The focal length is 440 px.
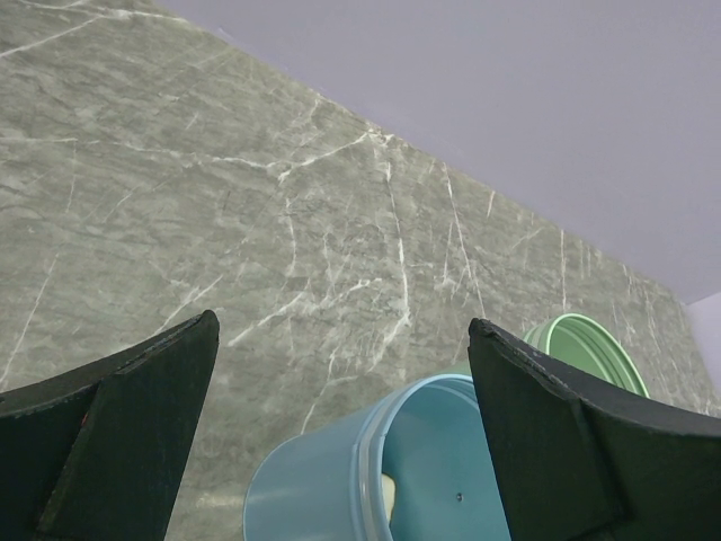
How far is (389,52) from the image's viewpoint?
1.610ft

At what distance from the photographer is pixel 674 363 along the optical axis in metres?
0.689

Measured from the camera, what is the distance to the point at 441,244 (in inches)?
20.16

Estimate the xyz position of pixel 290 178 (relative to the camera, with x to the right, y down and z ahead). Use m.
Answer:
(-0.068, -0.093, 0.434)

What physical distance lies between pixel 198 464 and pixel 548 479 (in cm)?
24.8

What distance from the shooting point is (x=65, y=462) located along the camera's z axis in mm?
75

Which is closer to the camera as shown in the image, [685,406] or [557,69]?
[557,69]

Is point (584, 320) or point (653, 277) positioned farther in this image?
point (653, 277)

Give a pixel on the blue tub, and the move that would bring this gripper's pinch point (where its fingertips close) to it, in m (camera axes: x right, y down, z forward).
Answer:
[327, 485], offset (-0.009, 0.079, 0.051)

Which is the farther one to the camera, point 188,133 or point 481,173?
point 481,173

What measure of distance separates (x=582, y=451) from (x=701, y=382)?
83.3cm

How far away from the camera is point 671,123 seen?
53.9cm

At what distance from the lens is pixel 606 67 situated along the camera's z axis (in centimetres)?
48.8

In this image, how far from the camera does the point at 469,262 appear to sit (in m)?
0.525

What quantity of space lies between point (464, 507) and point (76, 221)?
31.7cm

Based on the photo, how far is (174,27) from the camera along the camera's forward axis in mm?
447

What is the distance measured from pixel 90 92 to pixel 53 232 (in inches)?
5.46

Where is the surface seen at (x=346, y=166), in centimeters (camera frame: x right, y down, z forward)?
(-1.4, -11.8, 48.7)
